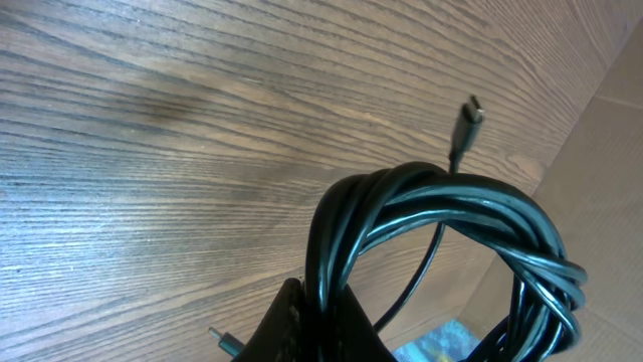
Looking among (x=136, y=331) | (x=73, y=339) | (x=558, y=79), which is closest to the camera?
(x=73, y=339)

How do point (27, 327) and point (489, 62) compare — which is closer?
point (27, 327)

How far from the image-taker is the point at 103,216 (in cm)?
19.0

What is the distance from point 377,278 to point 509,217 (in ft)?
1.213

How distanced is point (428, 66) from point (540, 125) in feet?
1.192

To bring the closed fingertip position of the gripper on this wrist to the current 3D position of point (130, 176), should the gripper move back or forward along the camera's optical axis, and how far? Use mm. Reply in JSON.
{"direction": "forward", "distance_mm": 93}

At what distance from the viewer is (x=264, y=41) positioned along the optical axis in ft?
0.655

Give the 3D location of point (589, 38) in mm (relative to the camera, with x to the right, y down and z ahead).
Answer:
(415, -222, 503)

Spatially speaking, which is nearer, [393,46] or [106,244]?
[106,244]

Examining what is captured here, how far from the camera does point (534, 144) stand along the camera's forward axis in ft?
1.878

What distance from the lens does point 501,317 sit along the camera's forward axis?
0.756 meters

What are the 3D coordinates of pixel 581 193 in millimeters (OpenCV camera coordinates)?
(527, 24, 659)

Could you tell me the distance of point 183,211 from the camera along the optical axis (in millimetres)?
220

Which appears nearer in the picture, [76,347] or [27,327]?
[27,327]

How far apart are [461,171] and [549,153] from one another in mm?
336

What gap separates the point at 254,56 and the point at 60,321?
206 millimetres

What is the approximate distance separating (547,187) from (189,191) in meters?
0.754

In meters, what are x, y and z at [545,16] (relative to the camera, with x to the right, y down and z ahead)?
(0.268, -0.199, 0.390)

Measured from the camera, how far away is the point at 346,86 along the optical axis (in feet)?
0.836

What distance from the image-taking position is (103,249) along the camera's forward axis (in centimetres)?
19.9

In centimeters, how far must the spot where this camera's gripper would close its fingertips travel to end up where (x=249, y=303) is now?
23.6

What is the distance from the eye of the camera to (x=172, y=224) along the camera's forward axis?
0.721 feet

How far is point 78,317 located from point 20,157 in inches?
4.52

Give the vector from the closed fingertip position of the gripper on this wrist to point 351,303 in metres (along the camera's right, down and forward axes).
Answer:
(0.008, -0.005, -0.019)

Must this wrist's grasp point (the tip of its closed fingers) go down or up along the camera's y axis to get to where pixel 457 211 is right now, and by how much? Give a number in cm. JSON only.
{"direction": "up", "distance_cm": 2.6}

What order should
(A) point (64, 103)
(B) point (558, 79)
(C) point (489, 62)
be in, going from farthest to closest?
(B) point (558, 79) → (C) point (489, 62) → (A) point (64, 103)

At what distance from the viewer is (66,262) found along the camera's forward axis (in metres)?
0.189
